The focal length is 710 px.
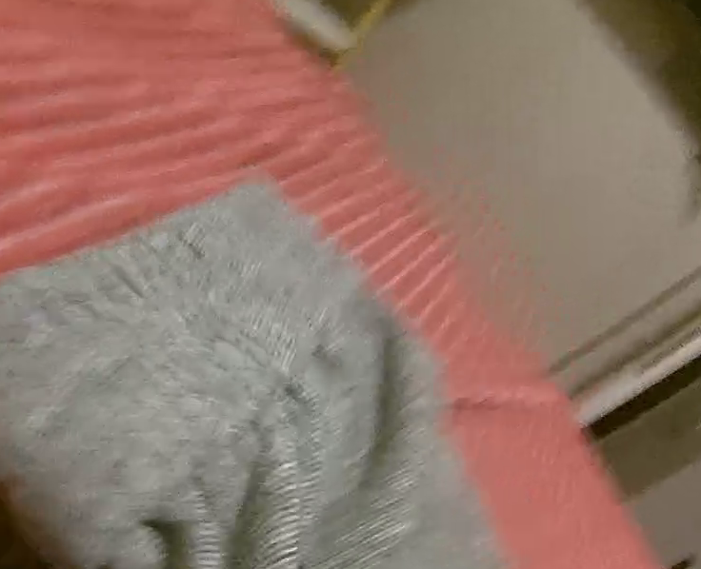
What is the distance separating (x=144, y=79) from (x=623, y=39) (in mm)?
1631

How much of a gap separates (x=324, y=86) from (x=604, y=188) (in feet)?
4.71

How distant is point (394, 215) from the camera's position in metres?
0.43

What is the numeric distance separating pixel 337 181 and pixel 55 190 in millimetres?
197

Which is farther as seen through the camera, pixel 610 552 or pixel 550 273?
pixel 550 273

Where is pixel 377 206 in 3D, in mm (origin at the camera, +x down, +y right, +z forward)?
(-45, 16, 412)

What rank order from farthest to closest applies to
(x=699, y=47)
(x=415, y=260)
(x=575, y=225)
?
(x=575, y=225)
(x=699, y=47)
(x=415, y=260)

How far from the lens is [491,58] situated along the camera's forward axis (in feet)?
5.74

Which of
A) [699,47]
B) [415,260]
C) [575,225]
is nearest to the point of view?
[415,260]

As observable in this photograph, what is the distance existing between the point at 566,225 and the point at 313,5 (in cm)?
83.6

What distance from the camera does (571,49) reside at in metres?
1.68

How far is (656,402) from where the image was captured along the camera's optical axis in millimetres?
1505

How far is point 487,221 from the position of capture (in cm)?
185.1

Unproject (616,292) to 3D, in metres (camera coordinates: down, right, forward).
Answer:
(0.003, 0.698, 1.776)

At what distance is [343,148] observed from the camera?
425 mm

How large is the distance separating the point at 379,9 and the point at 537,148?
522 mm

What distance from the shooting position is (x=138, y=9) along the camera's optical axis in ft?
1.08

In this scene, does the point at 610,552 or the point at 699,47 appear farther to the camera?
the point at 699,47

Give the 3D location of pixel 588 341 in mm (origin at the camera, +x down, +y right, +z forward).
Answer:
(132, 637, 1828)

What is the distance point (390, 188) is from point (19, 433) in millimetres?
358

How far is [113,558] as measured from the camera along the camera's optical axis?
0.10 metres

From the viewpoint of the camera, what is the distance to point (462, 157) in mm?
1833
